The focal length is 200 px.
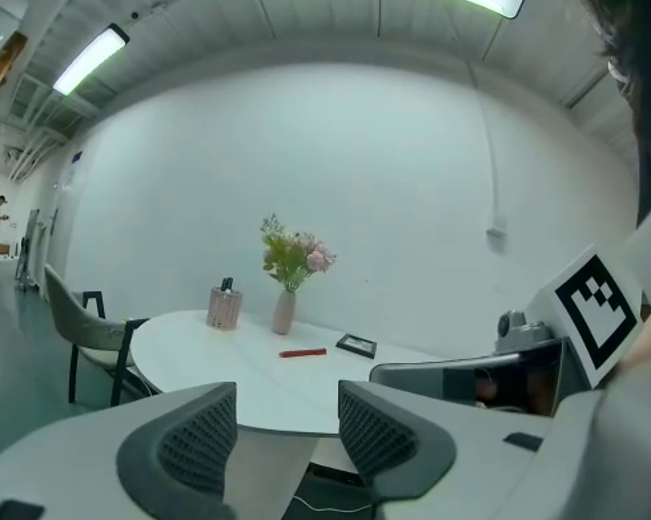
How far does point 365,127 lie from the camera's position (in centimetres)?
92.4

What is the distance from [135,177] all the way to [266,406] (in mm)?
1669

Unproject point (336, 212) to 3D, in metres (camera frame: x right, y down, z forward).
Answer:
(0.047, -0.203, 0.863)

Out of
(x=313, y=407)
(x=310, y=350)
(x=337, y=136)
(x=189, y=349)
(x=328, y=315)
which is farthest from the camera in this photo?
(x=337, y=136)

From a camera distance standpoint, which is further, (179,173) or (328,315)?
(179,173)

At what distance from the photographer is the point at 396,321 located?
0.788 m

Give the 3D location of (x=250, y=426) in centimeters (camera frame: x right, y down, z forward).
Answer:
(-8.0, 19.3, 17.6)

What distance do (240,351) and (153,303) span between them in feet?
2.993

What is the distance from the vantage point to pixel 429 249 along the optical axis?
0.825 m

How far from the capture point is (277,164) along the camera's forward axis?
3.002 feet

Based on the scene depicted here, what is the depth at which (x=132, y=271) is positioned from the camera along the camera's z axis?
89.2 cm

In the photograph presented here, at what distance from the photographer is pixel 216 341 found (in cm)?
37.5

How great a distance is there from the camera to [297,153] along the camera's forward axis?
0.918 meters

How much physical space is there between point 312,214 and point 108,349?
983mm

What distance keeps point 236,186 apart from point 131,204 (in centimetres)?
84.8

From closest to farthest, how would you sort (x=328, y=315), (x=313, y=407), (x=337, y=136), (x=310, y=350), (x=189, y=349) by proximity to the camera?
(x=313, y=407) → (x=189, y=349) → (x=310, y=350) → (x=328, y=315) → (x=337, y=136)

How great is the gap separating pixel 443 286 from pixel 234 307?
79.7 centimetres

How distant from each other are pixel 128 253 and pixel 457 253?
1790mm

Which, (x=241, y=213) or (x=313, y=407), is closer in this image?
(x=313, y=407)

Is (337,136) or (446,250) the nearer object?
(446,250)

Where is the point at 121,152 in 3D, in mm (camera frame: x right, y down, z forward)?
(-1606, -978, 1072)

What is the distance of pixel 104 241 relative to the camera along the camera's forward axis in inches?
37.42

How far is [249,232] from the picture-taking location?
0.872m
